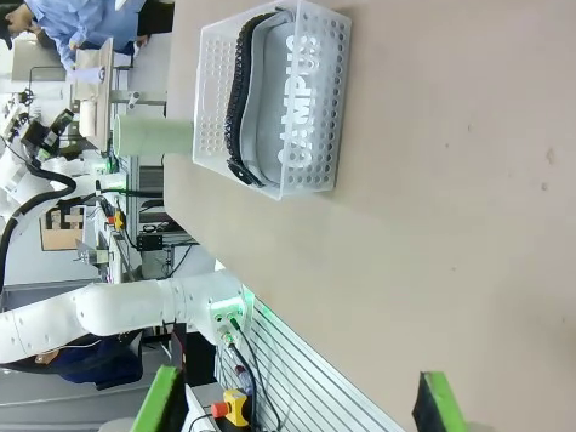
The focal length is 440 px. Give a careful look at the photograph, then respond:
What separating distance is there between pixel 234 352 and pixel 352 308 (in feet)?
2.055

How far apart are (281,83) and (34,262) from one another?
467.4 cm

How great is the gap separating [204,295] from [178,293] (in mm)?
59

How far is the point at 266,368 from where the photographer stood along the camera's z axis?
3.080 ft

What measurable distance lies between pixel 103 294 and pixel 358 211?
659 mm

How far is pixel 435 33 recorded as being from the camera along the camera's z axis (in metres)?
0.349

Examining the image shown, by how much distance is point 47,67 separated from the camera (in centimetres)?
427.7

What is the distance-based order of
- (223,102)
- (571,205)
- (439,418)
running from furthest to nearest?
(223,102) > (571,205) > (439,418)

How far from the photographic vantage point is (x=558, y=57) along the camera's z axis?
25.3 centimetres

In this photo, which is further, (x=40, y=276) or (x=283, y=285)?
(x=40, y=276)

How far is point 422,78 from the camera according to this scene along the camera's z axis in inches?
14.49

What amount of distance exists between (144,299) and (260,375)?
313mm

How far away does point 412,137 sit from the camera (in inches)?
15.15

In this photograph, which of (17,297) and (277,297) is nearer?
(277,297)

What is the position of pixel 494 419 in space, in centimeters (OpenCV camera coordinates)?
(17.0, 16.3, 30.5)

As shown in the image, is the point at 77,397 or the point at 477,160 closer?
the point at 477,160

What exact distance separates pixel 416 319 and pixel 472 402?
93 mm

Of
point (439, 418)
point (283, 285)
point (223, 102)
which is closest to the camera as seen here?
point (439, 418)

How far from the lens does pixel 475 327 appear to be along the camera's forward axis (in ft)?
1.075

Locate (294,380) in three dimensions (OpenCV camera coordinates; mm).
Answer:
(14, 331, 846)

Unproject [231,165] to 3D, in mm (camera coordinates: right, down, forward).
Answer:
(-61, -55, 471)

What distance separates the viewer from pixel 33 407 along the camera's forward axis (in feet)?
10.027

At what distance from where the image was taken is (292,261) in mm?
577
